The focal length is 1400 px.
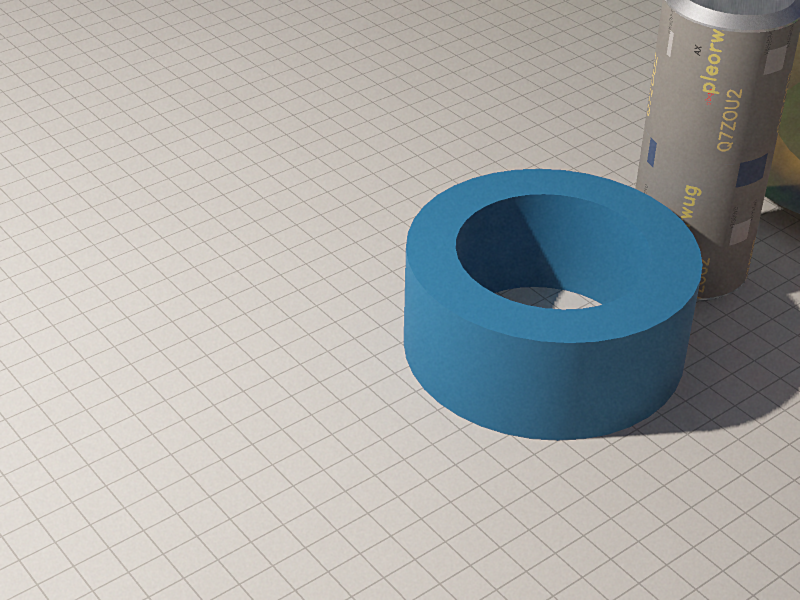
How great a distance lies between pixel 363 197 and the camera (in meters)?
0.656

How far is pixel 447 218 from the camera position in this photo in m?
0.559

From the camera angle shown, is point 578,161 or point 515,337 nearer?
point 515,337

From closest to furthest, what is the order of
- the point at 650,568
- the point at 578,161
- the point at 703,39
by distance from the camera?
the point at 650,568, the point at 703,39, the point at 578,161

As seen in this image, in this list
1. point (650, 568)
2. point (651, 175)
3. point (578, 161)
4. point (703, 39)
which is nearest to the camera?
point (650, 568)

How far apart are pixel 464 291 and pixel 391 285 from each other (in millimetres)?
86

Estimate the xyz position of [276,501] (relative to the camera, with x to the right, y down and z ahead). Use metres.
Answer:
(-0.044, 0.072, 0.502)

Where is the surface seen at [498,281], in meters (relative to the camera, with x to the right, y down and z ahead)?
(0.042, -0.008, 0.597)

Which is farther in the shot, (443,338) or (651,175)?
(651,175)

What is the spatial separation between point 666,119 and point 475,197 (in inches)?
3.23

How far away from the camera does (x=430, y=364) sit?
53.9 cm

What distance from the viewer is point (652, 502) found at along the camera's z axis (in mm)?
505

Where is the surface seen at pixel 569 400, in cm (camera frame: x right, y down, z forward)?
(6.2, 3.7, 51.7)

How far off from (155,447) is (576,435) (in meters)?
0.158

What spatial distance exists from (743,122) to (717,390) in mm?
105

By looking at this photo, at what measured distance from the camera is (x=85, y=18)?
0.794 m

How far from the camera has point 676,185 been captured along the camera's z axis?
0.562 metres

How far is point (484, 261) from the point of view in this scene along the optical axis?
0.585 m

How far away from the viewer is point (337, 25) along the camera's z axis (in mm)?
793

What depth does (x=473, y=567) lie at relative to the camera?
1.571ft

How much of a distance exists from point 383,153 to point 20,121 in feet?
0.605

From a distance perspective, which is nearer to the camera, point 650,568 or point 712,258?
point 650,568

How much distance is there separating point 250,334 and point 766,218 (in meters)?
0.248
